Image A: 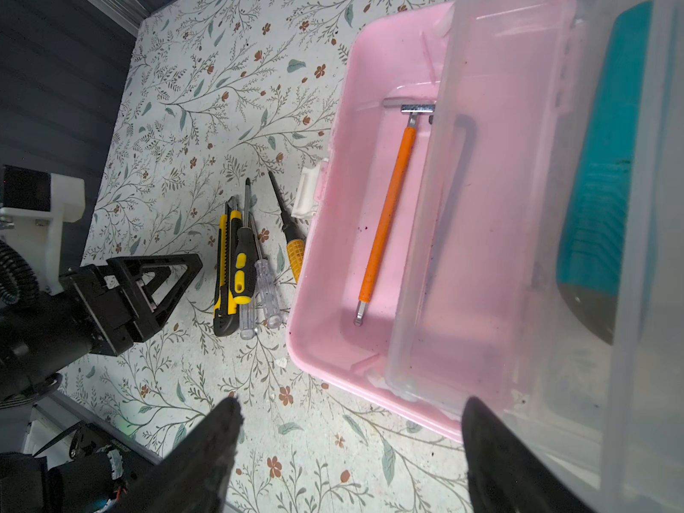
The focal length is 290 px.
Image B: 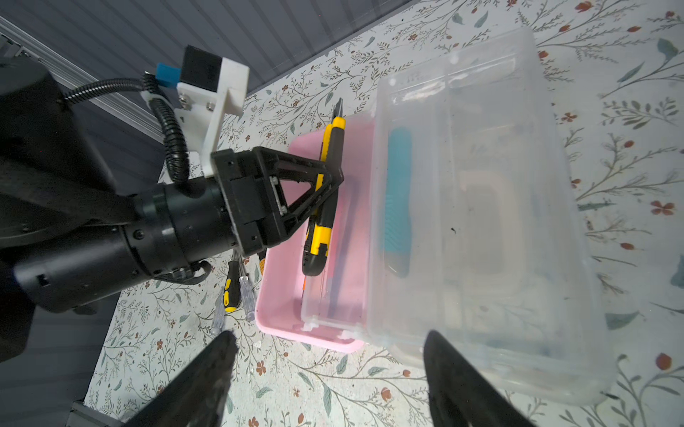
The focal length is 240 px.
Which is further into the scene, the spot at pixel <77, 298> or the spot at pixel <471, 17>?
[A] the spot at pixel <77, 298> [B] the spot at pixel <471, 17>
B
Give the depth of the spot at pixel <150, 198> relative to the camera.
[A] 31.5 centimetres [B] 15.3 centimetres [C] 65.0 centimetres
B
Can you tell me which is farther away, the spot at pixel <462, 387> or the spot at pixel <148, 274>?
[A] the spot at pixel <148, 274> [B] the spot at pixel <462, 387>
A
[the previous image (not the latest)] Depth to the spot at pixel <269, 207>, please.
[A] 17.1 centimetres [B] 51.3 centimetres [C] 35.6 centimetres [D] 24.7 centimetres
C
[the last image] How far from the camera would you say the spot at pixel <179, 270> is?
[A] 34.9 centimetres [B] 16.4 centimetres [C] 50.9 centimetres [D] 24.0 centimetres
B
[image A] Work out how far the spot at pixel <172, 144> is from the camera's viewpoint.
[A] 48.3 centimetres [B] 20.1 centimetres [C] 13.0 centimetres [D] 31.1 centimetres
A
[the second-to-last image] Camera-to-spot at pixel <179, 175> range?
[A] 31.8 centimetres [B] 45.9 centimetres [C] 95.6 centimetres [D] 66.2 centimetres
B
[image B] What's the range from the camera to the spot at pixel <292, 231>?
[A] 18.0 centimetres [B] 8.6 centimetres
A
